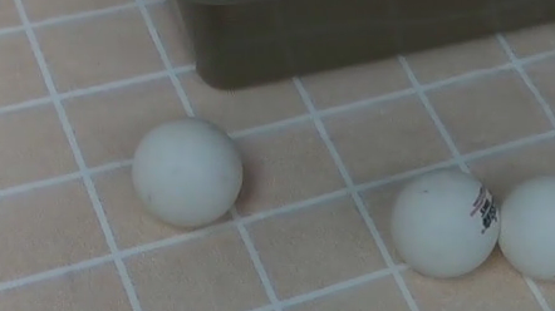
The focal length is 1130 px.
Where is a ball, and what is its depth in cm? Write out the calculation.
Pixel: (443, 211)
Endpoints: (444, 169), (444, 277)
Size in the image = 277 − 169 = 108 px
True size ≈ 3.9 cm
Depth = focal length × true size ÷ size in the image = 1130 × 3.9 ÷ 108 = 40.8 cm
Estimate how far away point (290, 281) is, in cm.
42.0
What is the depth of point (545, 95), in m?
0.486
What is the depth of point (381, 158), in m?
0.456
